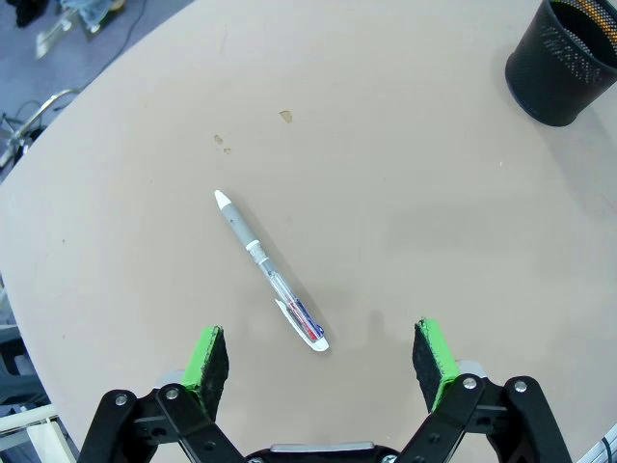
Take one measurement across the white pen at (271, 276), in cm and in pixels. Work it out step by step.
True size ≈ 14.1 cm
Edges: (214, 195), (323, 350)
Size in pixels = √((323 - 214)² + (350 - 195)²) = 189 px
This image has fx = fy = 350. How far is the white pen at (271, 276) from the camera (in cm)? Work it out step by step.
Distance = focal length · true size / size in pixels = 350 · 14.1 / 189 = 26.1 cm
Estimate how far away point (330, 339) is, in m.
0.240
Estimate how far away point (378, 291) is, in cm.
23.9
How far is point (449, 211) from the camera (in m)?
0.237
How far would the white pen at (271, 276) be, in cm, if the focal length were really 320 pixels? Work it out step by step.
Distance = focal length · true size / size in pixels = 320 · 14.1 / 189 = 23.9 cm
